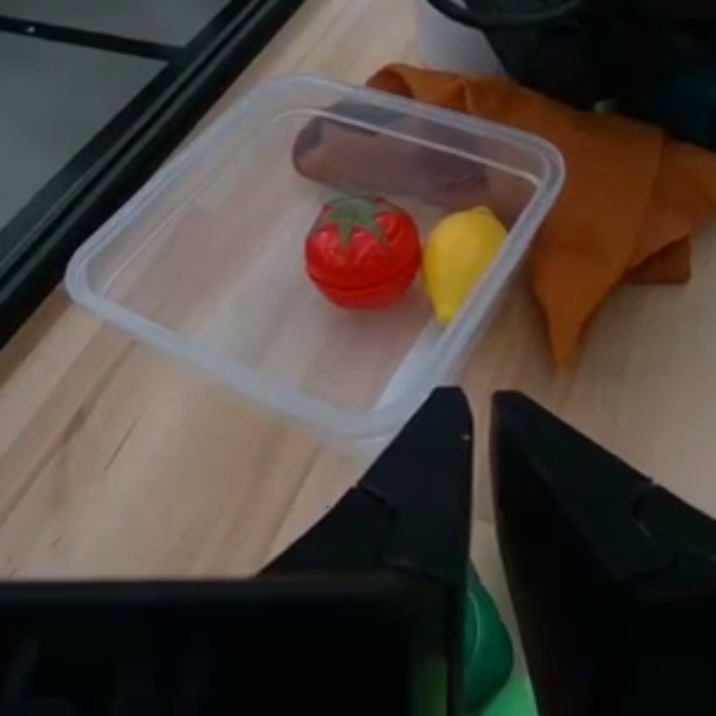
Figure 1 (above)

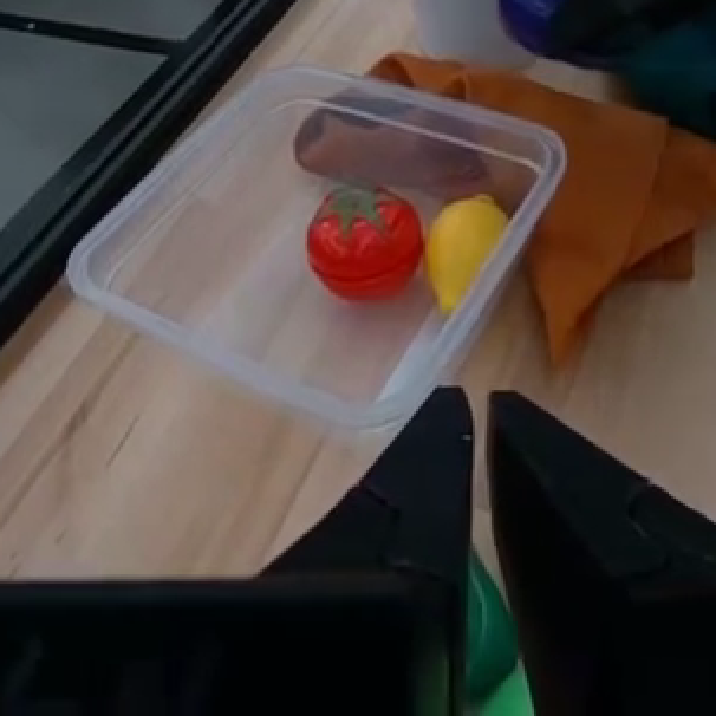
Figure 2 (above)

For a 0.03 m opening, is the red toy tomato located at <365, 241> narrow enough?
No
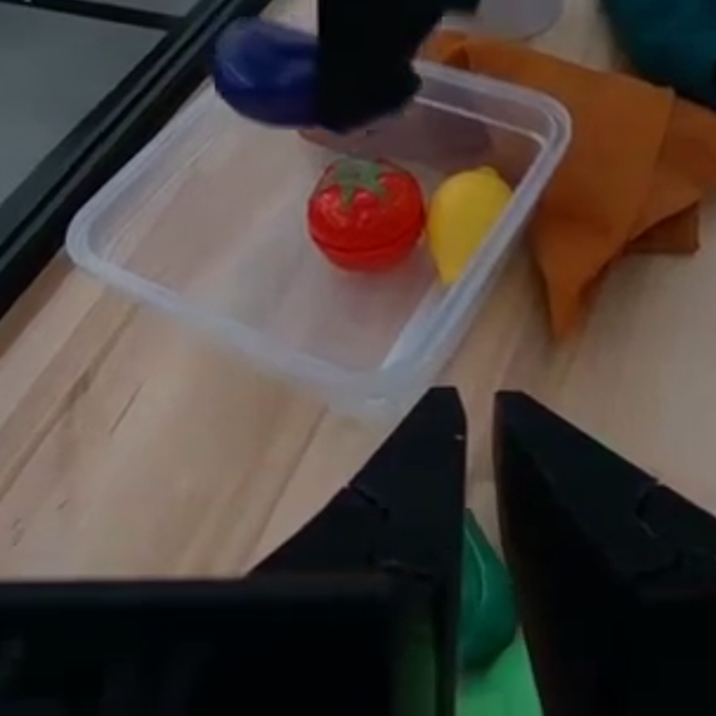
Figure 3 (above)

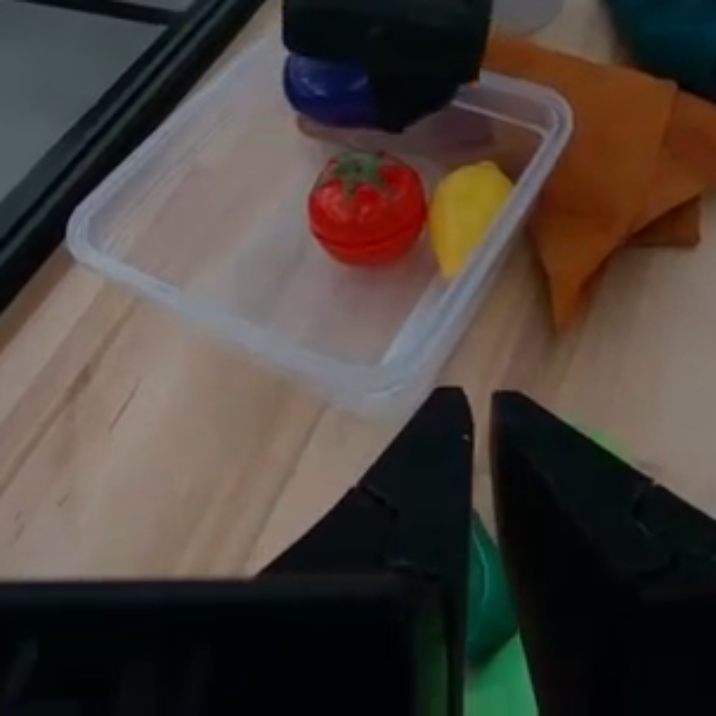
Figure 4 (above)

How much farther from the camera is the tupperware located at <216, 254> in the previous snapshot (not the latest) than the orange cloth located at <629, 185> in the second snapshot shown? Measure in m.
0.055
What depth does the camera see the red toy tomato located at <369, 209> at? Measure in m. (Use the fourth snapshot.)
0.334
